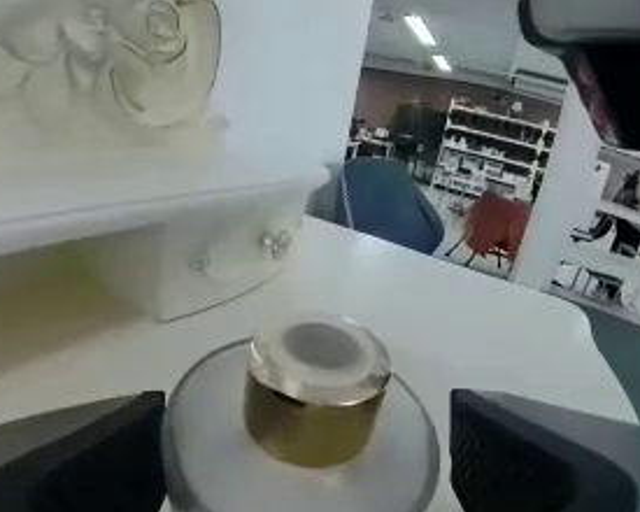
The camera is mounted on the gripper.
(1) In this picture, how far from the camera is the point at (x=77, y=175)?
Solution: 16.9 cm
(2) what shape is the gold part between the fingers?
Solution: Short cylinder
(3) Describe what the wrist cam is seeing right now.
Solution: The gripper's dark fingers are on either side of a gold and clear cylindrical item on a round translucent base, over a white tabletop. A white piece of furniture with a carved relief and a small drawer is on the left. Behind it is a room with a blue chair, a reddish chair and white shelving full of items.
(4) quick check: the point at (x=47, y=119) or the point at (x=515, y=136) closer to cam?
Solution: the point at (x=47, y=119)
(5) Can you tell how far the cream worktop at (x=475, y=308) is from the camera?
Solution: 31.2 cm
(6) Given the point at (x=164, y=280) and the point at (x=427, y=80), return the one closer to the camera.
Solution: the point at (x=164, y=280)
